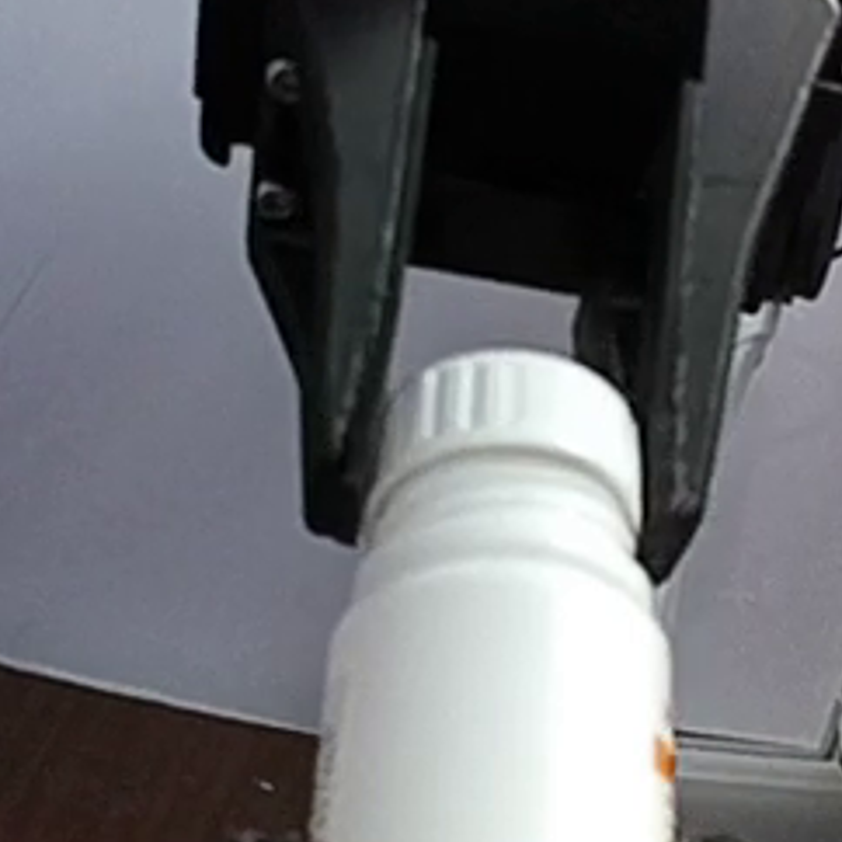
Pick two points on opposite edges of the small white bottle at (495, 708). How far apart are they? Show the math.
True span ≈ 3.0 cm
Opposite edges: (325, 708), (666, 708)
Span in the image = 666 − 325 = 341 px
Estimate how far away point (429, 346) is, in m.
0.72
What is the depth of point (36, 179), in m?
0.70
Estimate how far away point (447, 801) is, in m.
0.09
